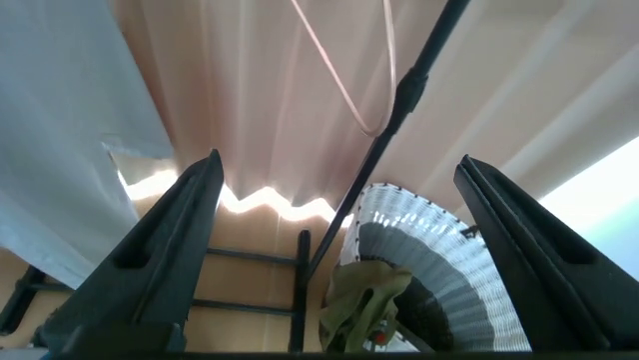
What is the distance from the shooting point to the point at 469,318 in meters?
0.801

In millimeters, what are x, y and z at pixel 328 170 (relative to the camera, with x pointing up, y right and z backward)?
(37, 32, -1010)

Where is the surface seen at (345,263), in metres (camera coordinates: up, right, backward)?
(-0.150, 0.051, -0.601)

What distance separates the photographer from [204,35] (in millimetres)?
632

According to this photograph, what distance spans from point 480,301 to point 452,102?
0.493 meters

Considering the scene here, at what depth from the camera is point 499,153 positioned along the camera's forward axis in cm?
97.9

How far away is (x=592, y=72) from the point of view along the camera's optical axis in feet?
2.457

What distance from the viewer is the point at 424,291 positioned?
92.5cm

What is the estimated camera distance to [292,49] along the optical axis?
67.1 centimetres

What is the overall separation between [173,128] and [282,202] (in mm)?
433

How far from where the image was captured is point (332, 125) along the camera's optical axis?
0.855 metres

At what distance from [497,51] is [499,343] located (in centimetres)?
64.4

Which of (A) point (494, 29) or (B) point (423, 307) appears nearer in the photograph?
(A) point (494, 29)

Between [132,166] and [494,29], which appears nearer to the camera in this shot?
[494,29]

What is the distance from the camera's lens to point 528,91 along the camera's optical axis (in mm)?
790

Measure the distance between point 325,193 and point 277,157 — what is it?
242mm

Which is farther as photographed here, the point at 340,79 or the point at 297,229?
the point at 297,229

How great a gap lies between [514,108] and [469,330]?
22.77 inches

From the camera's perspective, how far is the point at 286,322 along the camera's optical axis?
3.091 ft

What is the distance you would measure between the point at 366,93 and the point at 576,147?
2.055 ft

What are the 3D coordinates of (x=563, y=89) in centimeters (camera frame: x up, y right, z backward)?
(23.1, 60.6, -78.9)
